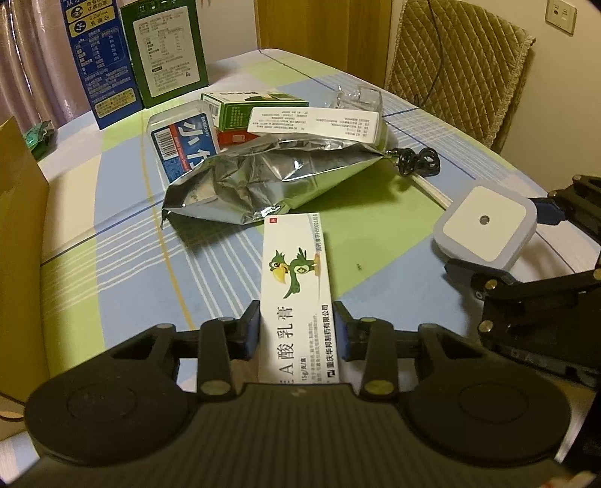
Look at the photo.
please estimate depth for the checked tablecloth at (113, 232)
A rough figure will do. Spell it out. twenty-two centimetres
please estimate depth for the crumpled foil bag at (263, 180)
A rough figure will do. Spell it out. twenty centimetres
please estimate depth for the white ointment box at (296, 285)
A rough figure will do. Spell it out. fifteen centimetres
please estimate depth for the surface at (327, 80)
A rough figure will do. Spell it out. forty-two centimetres
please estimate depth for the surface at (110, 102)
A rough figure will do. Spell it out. thirty-five centimetres
